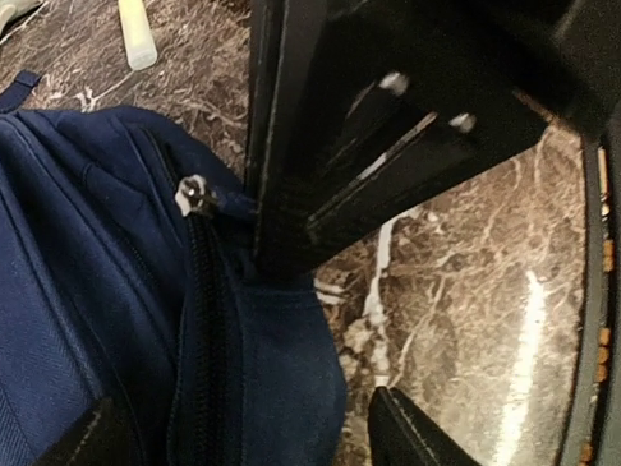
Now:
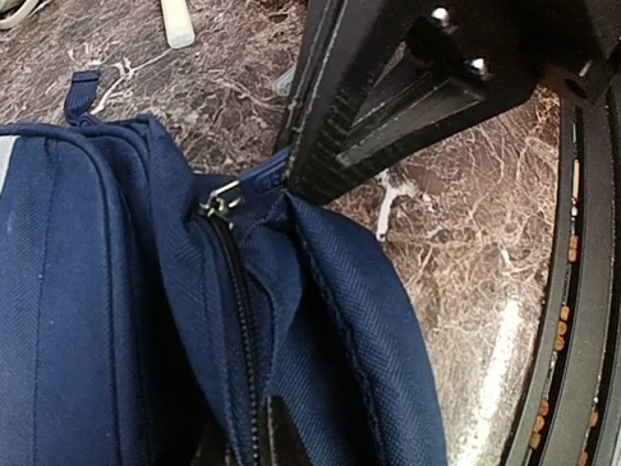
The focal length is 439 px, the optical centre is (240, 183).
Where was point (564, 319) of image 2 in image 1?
[604, 344]
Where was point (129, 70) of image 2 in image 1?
[91, 100]
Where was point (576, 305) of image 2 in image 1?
[618, 327]
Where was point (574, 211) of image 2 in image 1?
[604, 209]
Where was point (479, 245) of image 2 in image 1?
[500, 269]
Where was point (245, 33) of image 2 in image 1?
[212, 44]
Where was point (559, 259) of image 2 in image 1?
[593, 274]
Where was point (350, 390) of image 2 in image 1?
out of view
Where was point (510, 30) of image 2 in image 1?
moved
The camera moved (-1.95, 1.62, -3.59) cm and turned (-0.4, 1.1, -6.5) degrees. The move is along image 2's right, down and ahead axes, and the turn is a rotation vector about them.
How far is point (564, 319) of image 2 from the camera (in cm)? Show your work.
In image 1: (604, 344)
Lens distortion: too large to triangulate
Depth by eye ≈ 17.3 cm
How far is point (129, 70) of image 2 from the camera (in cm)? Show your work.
In image 1: (91, 100)
Lens distortion: too large to triangulate
Depth by eye ≈ 35.5 cm
